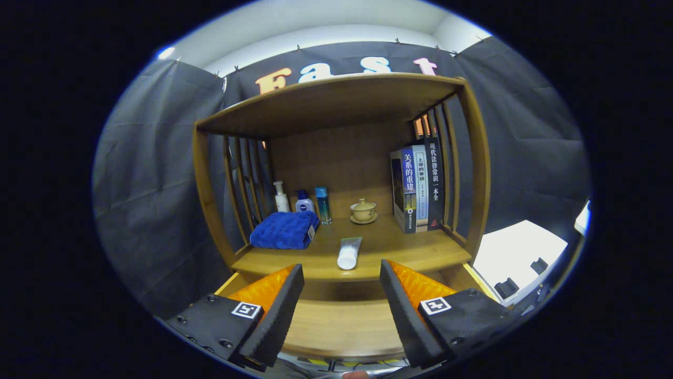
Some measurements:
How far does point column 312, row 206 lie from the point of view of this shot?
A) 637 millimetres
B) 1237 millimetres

A)

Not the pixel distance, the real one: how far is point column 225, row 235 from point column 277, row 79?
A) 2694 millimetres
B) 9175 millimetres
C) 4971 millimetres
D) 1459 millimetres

D)

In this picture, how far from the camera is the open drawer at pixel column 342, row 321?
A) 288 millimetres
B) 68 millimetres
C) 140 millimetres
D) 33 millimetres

A)

